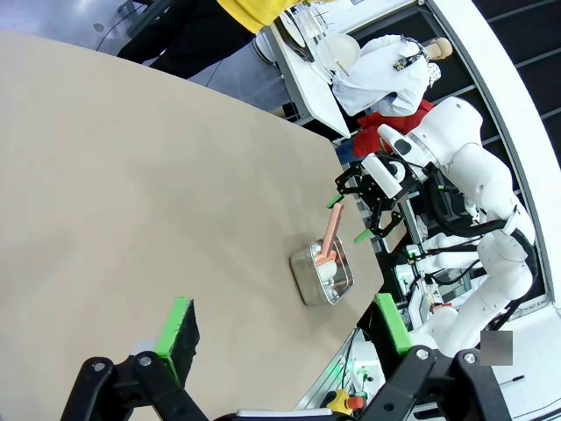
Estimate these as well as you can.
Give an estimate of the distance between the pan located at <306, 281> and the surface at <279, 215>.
That's roughly 14.4 cm.
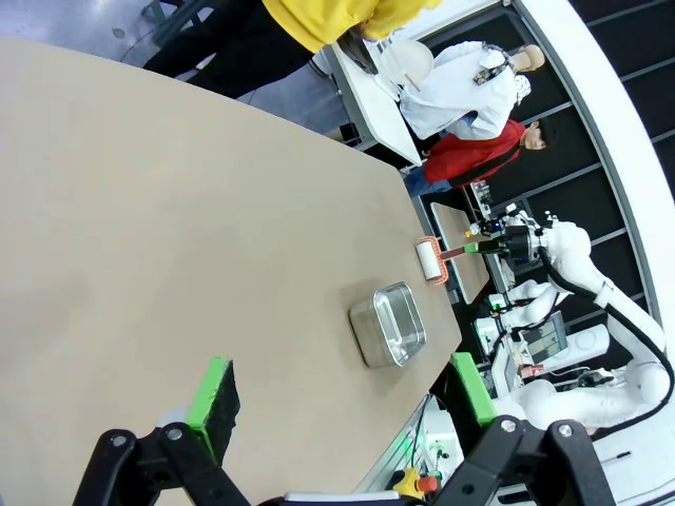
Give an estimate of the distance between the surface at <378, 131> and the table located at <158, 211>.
That's roughly 99.8 cm.
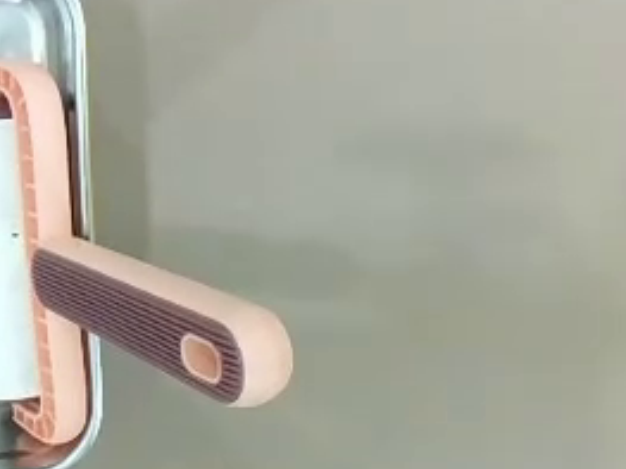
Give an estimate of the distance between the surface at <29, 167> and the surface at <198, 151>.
That's roughly 9.0 cm.
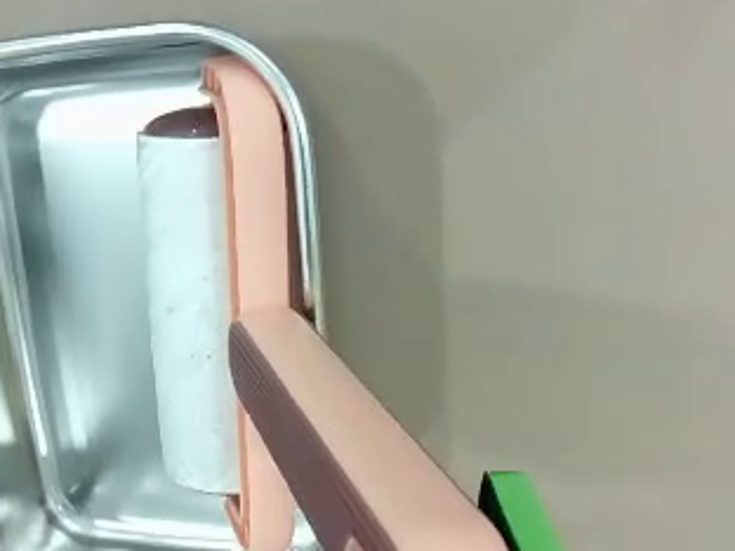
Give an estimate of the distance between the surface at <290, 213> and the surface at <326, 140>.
That's roughly 5.2 cm.
